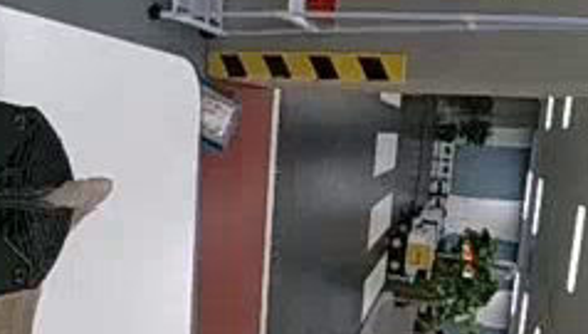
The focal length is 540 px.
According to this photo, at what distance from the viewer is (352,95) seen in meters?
5.120

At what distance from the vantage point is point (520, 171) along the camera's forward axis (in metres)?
12.951

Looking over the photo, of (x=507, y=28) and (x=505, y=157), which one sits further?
(x=505, y=157)

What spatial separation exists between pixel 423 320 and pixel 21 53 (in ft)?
36.677

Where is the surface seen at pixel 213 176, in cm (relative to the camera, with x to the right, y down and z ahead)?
(-37.4, 4.7, 246.6)

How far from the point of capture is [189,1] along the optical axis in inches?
74.77

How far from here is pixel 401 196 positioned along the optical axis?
9853mm

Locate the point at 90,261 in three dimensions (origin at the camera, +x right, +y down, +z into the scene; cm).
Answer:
(-14.4, 6.6, 36.6)

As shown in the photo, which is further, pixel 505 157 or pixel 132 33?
pixel 505 157

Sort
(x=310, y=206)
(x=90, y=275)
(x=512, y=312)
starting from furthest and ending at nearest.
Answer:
(x=512, y=312), (x=310, y=206), (x=90, y=275)

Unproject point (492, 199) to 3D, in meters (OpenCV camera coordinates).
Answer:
(4.687, 0.779, 13.036)

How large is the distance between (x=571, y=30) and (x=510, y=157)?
39.201 ft

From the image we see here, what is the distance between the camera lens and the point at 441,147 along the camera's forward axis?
43.887ft

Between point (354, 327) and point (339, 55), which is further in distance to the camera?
point (354, 327)

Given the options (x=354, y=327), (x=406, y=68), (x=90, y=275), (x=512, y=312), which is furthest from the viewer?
(x=512, y=312)

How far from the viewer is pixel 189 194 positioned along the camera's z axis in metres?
0.491

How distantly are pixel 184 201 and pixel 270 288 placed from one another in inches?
115.55

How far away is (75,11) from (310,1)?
2.602 feet

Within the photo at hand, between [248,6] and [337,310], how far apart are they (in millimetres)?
3851

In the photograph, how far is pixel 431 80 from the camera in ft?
6.529

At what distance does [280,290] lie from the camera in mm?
3507

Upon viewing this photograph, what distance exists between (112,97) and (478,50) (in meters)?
1.740

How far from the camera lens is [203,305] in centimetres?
244.6
